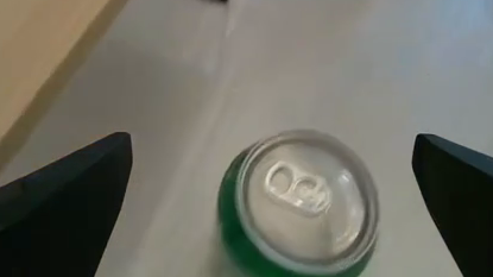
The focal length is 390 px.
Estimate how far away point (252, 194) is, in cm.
14.6
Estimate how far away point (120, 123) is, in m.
0.296
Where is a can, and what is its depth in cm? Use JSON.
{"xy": [298, 201], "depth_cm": 14.5}
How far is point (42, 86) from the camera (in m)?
0.142
